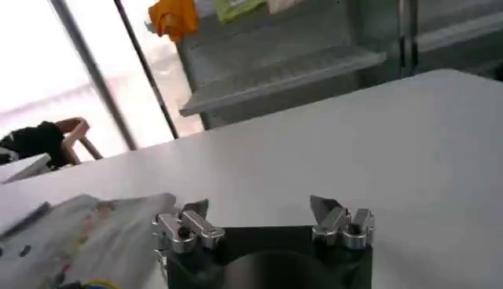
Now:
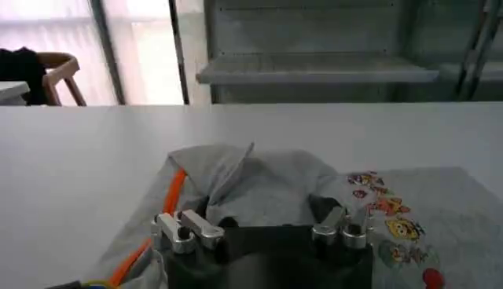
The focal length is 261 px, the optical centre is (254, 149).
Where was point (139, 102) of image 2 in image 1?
[146, 142]
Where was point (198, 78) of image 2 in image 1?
[181, 113]
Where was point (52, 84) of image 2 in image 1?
[69, 146]
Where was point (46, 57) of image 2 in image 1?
[62, 125]
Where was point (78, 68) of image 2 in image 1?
[88, 127]
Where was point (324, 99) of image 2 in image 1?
[302, 99]
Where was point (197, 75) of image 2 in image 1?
[180, 111]
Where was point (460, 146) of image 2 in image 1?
[340, 127]
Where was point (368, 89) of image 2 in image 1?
[339, 80]
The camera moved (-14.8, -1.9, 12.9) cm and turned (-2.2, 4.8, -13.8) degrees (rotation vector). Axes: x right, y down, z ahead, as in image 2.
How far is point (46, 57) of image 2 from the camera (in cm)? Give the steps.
Same point in image 1: (62, 125)
Lens distortion: small
With the camera's turn undone = (62, 125) rotated by (2.2, -4.8, 13.8) degrees = (38, 62)
Parallax in x = 38 - 46 = -8 px, too small to triangulate
Depth by eye ≈ 148.7 cm
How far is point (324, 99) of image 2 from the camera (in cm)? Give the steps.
Same point in image 1: (302, 99)
Lens distortion: small
With the camera's turn undone = (302, 99) rotated by (2.2, -4.8, 13.8) degrees = (292, 100)
Parallax in x = 292 - 324 = -32 px
Pixels from centre = 292 - 254 = 38 px
Depth = (focal length · move right - pixels from centre · move ahead) / parallax = (261 · (-14.8) - 38 · 12.9) / (-32) = (-3862.8 - 490.2) / (-32) = -4353 / (-32) = 136.0 cm
